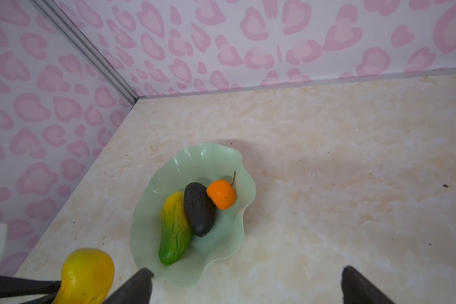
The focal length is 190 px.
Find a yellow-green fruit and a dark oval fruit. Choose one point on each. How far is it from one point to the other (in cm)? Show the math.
Yellow-green fruit: at (176, 229), depth ≈ 31.0 cm
Dark oval fruit: at (199, 205), depth ≈ 32.2 cm
Offset in the image plane ≈ 4.8 cm
Depth offset = 32.2 − 31.0 = 1.2 cm
Distance = √(offset in the image plane² + depth offset²) = √(4.8² + 1.2²) = 4.9 cm
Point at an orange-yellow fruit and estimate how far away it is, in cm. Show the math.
Position in the image: (220, 191)
Opposite edges: (213, 182), (232, 205)
Apparent size = √((232 − 213)² + (205 − 182)²) = 30 px
True size ≈ 4.8 cm
Distance from the camera = focal length × true size ÷ apparent size = 190 × 4.8 ÷ 30 = 30.4 cm
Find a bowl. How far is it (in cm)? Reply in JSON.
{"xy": [205, 163], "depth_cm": 37.9}
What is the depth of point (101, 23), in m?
0.535
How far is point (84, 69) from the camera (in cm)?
62.6
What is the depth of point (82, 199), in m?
0.524
